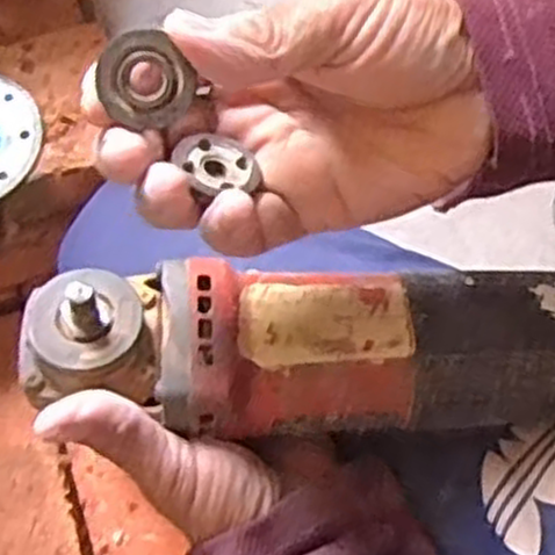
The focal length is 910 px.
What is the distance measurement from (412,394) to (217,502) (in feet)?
0.272

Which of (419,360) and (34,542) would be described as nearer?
(419,360)

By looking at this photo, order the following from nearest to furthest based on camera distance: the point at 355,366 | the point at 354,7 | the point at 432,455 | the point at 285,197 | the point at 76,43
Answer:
the point at 354,7 → the point at 285,197 → the point at 355,366 → the point at 432,455 → the point at 76,43

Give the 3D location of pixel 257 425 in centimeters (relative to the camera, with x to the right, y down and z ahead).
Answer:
(-0.8, 5.6, 35.0)

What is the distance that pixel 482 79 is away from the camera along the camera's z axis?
28.8cm

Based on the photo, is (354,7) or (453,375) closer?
(354,7)

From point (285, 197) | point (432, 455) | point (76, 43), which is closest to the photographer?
point (285, 197)

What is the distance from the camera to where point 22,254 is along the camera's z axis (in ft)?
1.875

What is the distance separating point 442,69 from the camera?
279 millimetres

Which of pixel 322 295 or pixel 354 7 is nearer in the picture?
pixel 354 7

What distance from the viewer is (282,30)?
0.264 m

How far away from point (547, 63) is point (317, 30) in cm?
8.1

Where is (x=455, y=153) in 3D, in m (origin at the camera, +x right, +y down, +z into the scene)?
(0.059, -0.041, 0.296)

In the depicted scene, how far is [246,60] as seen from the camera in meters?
0.259

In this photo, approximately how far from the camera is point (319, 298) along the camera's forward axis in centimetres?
35.4

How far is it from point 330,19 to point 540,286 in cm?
15.7

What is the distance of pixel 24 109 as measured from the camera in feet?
1.732

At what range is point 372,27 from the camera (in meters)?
0.269

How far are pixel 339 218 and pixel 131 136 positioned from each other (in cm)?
7.7

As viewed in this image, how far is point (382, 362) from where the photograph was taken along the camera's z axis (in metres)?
0.345

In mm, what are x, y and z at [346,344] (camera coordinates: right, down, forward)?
(26, 25, 346)

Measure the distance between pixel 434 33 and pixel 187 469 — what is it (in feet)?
0.578

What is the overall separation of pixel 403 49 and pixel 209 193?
0.248ft
